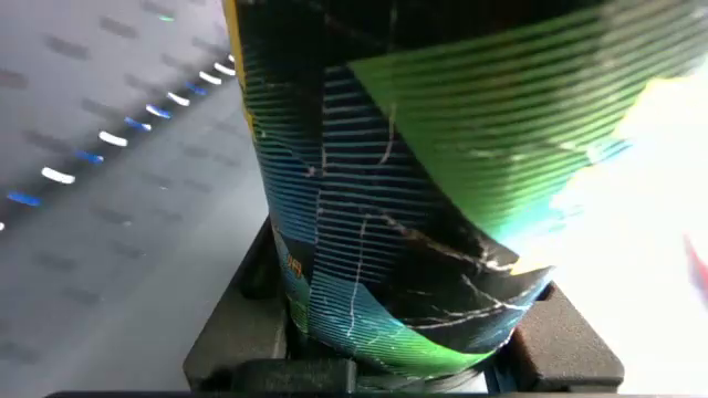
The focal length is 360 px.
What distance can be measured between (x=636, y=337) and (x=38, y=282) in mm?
275

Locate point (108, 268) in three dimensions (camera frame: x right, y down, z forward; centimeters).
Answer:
(-10.8, 2.8, 15.8)

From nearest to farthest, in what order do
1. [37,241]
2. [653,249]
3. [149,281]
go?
1. [37,241]
2. [149,281]
3. [653,249]

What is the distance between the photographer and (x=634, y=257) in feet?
0.740

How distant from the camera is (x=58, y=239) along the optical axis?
0.138 m

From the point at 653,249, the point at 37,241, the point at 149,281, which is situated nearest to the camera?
the point at 37,241

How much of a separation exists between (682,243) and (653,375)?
0.383 ft

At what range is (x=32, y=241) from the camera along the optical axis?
0.428 ft

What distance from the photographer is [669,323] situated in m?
0.194

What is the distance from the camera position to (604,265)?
218 mm

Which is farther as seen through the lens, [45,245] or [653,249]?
[653,249]

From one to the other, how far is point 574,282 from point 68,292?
9.81 inches

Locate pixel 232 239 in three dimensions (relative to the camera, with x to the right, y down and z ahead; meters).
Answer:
(-0.068, 0.020, 0.204)

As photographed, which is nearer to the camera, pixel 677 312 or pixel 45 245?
pixel 45 245

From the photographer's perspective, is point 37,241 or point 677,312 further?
point 677,312

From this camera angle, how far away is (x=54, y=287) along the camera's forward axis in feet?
0.456

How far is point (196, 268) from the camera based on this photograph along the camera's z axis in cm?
18.7

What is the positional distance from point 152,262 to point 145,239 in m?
0.012

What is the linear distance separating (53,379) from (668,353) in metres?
0.279

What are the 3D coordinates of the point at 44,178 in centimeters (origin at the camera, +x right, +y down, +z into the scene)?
(-11.5, -1.0, 13.4)

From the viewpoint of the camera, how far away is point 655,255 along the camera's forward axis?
0.229m

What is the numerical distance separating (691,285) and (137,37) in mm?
345

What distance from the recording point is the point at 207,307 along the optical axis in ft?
0.560
